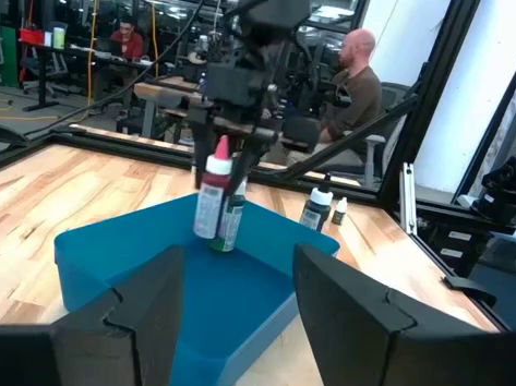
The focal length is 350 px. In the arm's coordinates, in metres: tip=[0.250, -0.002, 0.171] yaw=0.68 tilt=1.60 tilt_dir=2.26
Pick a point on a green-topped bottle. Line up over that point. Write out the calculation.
Green-topped bottle: pixel (232, 218)
Where the gripper would land: below the picture
Offset right in the picture ≈ 0.039 m
Offset up in the picture ≈ 0.318 m
Picture right, in the arm's axes = (cos(yaw), sin(yaw)) = (cos(0.68), sin(0.68)) = (0.778, 0.629)
Picture up, in the arm's axes = (-sin(yaw), cos(yaw)) = (-0.629, 0.778)
Move = offset right * picture right + offset up * picture up = 0.039 * (0.778, 0.629) + 0.318 * (-0.629, 0.778) = (-0.170, 0.272) m
New position = tip + move = (0.250, -0.002) + (-0.170, 0.272) = (0.080, 0.270) m
Distance to move = sqrt((-0.170)^2 + 0.272^2) = 0.321 m
Lined up already (within 0.02 m)? 0.321 >= 0.02, so no
